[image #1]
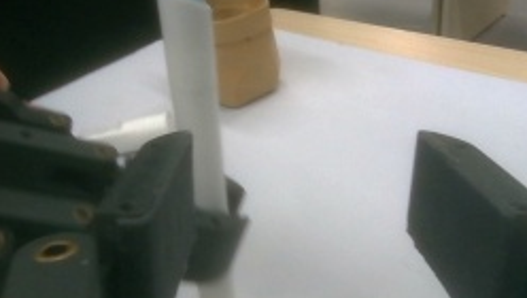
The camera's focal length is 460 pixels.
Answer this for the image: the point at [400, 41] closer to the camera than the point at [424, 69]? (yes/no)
No
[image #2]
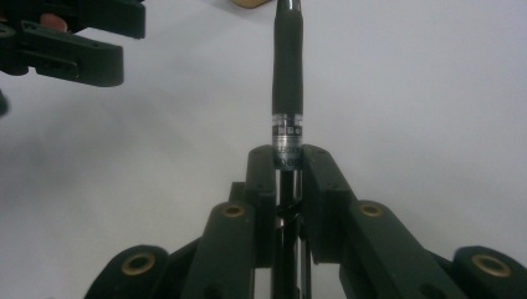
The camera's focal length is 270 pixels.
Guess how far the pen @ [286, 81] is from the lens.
8.3 cm
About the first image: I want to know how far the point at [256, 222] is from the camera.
27.7 cm
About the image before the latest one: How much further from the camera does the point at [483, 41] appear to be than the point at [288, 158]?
157.5 cm
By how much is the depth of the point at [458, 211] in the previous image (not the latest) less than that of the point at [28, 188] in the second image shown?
12.8 cm
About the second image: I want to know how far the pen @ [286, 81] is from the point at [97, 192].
18.0 cm
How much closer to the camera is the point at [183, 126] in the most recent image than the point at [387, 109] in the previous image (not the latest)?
12.7 cm
